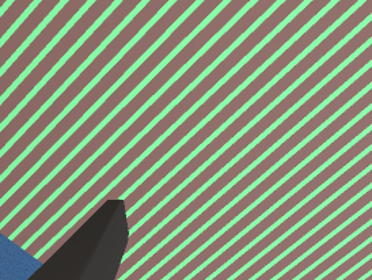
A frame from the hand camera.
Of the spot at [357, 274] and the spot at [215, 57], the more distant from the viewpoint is the spot at [357, 274].
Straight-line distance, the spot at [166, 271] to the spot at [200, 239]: 0.033 m.
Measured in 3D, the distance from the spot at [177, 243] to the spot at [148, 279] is 0.034 m.
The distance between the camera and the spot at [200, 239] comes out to 0.352 m.
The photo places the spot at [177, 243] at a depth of 0.355 m.
